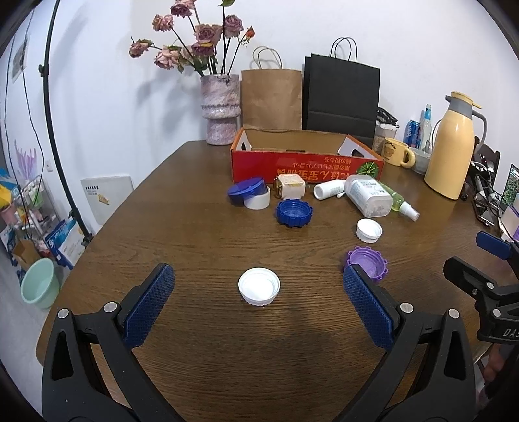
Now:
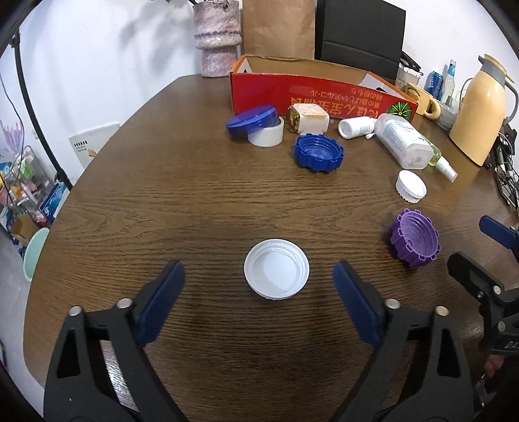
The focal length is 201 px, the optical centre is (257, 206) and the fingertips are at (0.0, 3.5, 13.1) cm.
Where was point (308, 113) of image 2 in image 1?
[289, 183]
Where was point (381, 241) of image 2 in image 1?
[338, 271]
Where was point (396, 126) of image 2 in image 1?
[359, 184]
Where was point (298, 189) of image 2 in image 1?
[278, 239]
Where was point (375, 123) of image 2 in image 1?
[344, 184]
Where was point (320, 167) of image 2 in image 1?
[294, 223]
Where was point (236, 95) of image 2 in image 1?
[235, 168]
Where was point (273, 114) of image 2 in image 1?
[262, 184]
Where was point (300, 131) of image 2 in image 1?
[283, 196]
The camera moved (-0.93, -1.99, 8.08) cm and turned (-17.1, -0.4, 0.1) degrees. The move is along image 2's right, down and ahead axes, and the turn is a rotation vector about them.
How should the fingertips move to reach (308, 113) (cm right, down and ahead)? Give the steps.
Same point in image 1: (289, 183)
Lens distortion: too large to triangulate
Depth by eye ≈ 22.7 cm
Right of the camera ≈ 6.4 cm
Down from the camera ≈ -11.6 cm
From the fingertips = (right, down, depth) - fingertips = (6.4, -11.6, 22.7) - (0.0, 3.5, 13.1) = (6.4, -15.1, 9.6) cm
Is that point where the fingertips would close? no
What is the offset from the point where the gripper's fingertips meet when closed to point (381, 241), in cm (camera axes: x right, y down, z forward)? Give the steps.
Same point in image 1: (338, 271)
Lens distortion: too large to triangulate
Depth by eye ≈ 14.8 cm
Right of the camera ≈ 10.7 cm
Down from the camera ≈ 3.1 cm
From the fingertips = (right, down, depth) - fingertips = (10.7, 3.1, 14.8) - (0.0, 3.5, 13.1) = (10.7, -0.4, 1.7) cm
Is that point where the fingertips would close? no
